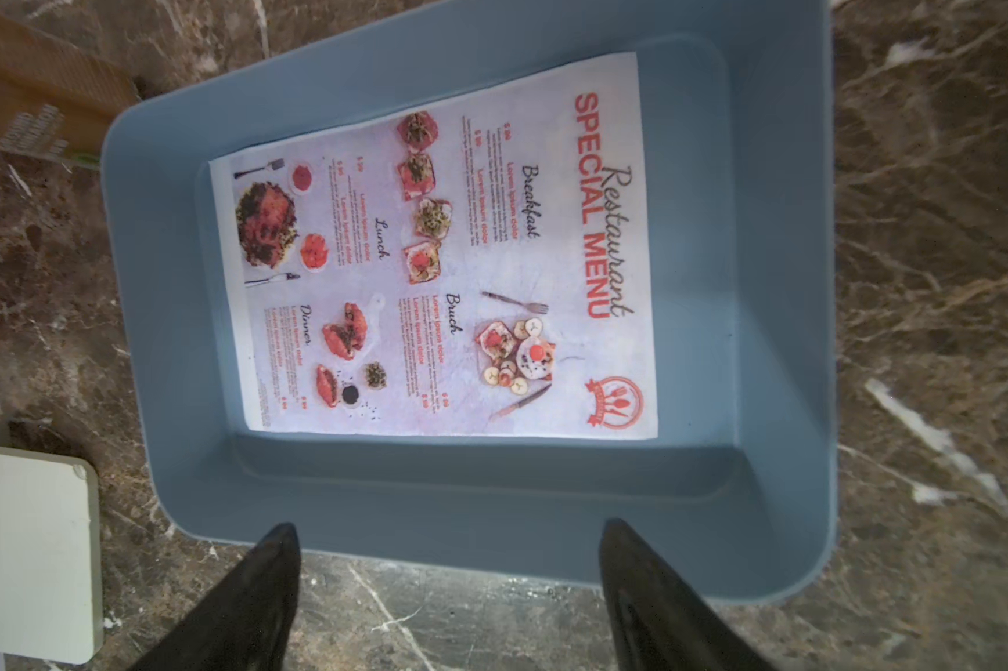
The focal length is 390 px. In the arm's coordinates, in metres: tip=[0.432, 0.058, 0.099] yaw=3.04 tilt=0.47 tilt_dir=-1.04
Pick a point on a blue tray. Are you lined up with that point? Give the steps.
Blue tray: at (437, 506)
Where the gripper would land: (505, 425)
Error right in the picture: about -0.029 m
Error up in the picture: about -0.036 m
Picture right, in the arm's axes = (cos(yaw), sin(yaw)) = (cos(3.04), sin(3.04)) = (-0.995, 0.101)
Picture up, in the arm's axes = (-sin(yaw), cos(yaw)) = (-0.101, -0.995)
Move = error right * picture right + error up * picture up = -0.029 * (-0.995, 0.101) + (-0.036) * (-0.101, -0.995) = (0.032, 0.033) m
Goal = tip + move = (0.432, 0.058) + (0.032, 0.033) = (0.464, 0.091) m
Length of the move = sqrt(0.032^2 + 0.033^2) = 0.046 m
Lined up (within 0.02 m)? 0.046 >= 0.02, so no
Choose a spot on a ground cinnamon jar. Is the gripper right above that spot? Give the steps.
Ground cinnamon jar: at (8, 107)
Where the gripper would land: (505, 425)
Error right in the picture: about -0.204 m
Error up in the picture: about 0.128 m
Picture right, in the arm's axes = (cos(yaw), sin(yaw)) = (cos(3.04), sin(3.04)) = (-0.995, 0.101)
Picture up, in the arm's axes = (-sin(yaw), cos(yaw)) = (-0.101, -0.995)
Move = error right * picture right + error up * picture up = -0.204 * (-0.995, 0.101) + 0.128 * (-0.101, -0.995) = (0.190, -0.148) m
Goal = tip + move = (0.432, 0.058) + (0.190, -0.148) = (0.622, -0.090) m
Length of the move = sqrt(0.190^2 + (-0.148)^2) = 0.241 m
Lined up (within 0.02 m)? 0.241 >= 0.02, so no
